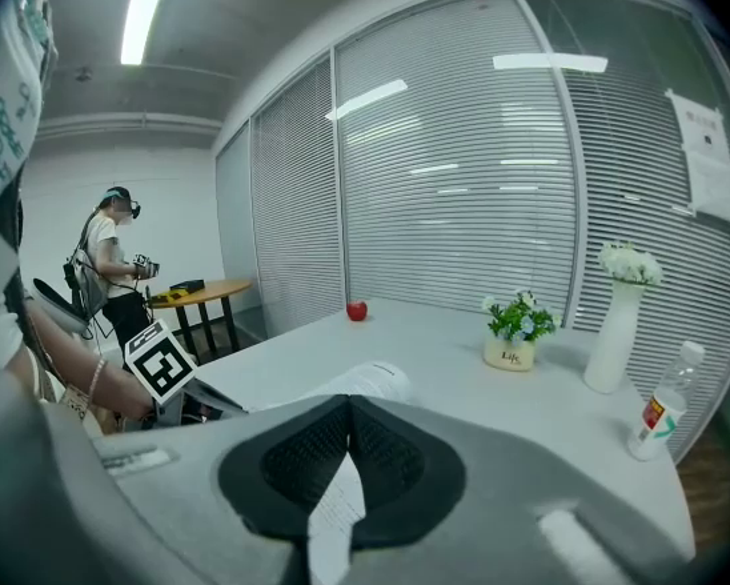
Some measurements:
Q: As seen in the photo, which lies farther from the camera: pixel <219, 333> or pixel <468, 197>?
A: Pixel <219, 333>
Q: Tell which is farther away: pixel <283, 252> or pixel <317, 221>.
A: Pixel <283, 252>
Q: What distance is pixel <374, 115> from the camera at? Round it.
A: 88 centimeters
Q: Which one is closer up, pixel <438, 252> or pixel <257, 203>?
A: Pixel <438, 252>
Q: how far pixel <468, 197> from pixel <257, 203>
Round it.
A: 176 centimeters
